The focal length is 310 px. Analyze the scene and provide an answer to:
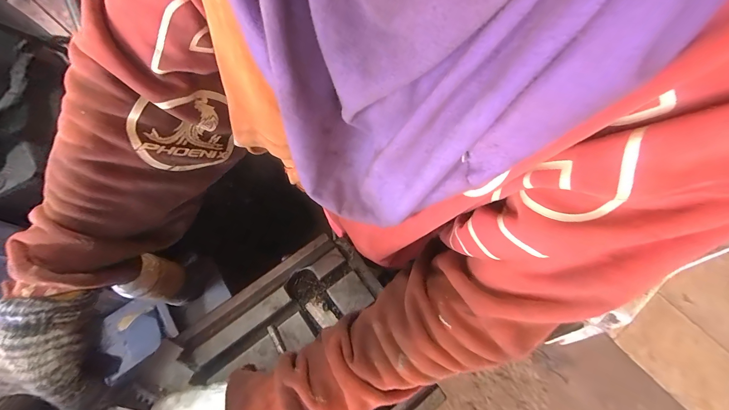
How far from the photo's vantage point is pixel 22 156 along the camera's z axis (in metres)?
0.341

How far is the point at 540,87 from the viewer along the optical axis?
123 millimetres

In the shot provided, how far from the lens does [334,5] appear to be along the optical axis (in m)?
0.158

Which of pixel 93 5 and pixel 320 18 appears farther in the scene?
pixel 93 5

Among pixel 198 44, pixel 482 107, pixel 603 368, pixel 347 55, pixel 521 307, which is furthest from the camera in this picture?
pixel 603 368

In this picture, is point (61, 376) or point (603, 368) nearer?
point (61, 376)

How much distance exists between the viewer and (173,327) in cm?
55.2

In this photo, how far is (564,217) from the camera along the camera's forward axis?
0.544 ft

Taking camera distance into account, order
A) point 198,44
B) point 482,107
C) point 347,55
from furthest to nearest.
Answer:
point 198,44 > point 347,55 > point 482,107

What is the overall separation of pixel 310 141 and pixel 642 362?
1.499 metres

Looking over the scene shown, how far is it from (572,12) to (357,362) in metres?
0.272

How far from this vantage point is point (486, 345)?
245mm

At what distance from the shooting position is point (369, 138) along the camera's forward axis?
0.268 metres

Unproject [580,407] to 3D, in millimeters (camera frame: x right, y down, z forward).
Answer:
(746, 700, 1066)

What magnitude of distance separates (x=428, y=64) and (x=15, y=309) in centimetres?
39.1

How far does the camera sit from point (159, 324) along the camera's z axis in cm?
55.8

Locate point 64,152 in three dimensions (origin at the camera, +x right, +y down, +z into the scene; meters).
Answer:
(-0.253, -0.045, 0.260)

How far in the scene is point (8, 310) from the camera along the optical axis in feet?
0.879

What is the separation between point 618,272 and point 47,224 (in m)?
0.440

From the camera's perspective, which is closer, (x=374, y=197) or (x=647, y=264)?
(x=647, y=264)

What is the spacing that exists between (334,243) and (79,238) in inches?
10.41

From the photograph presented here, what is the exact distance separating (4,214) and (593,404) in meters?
1.552

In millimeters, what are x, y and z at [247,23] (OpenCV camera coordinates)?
(-73, -114, 194)
